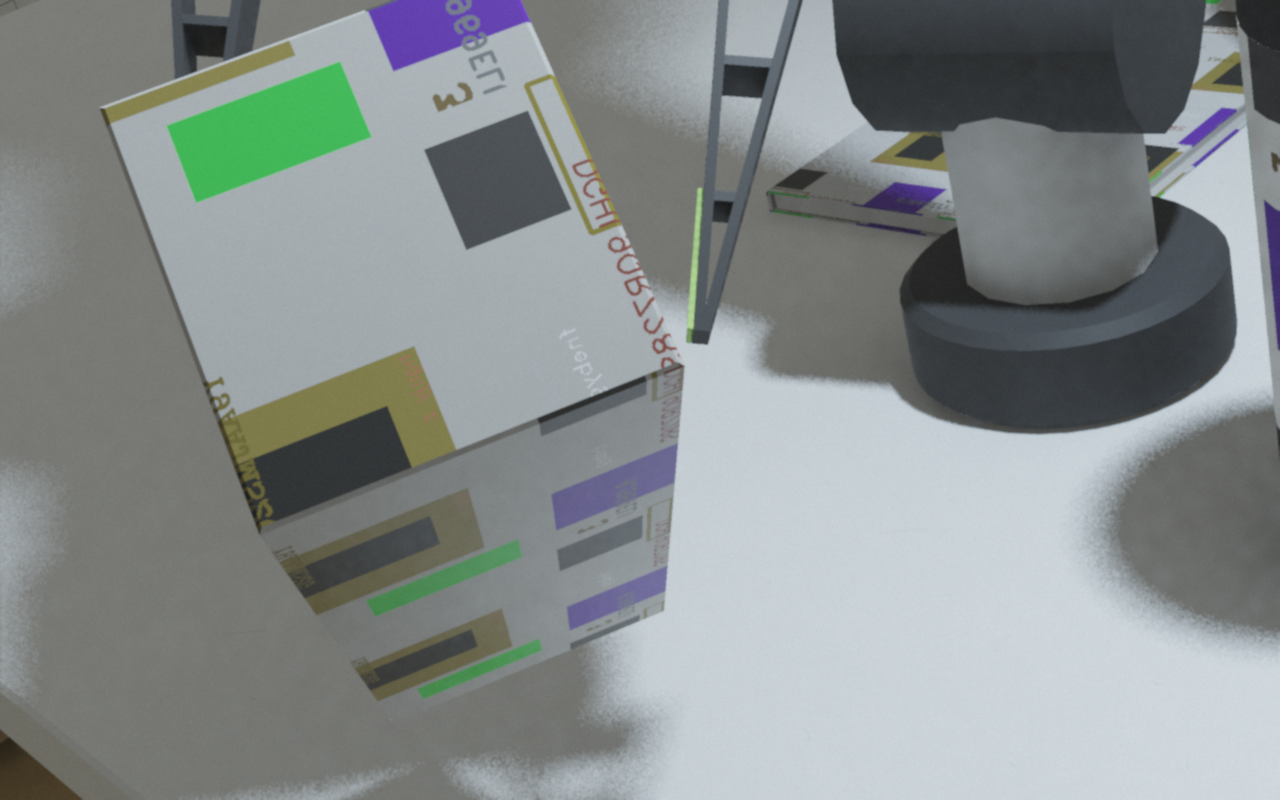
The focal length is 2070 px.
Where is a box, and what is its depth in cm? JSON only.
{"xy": [418, 338], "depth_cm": 31.7}
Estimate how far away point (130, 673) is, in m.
0.660
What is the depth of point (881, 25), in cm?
62.7
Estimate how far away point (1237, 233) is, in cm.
74.7
